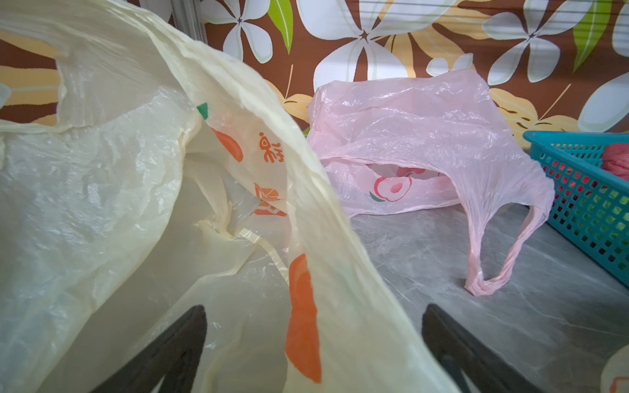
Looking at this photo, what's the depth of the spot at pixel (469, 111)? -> 337 millimeters
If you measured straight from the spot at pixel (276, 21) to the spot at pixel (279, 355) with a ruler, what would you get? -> 471 millimeters
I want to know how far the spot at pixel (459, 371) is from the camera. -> 78 millimeters
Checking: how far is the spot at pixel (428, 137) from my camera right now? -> 329 millimeters
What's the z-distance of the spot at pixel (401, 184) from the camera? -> 330 millimeters
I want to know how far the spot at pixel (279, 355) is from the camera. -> 189 millimeters
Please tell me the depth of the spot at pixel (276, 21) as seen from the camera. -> 396 millimeters
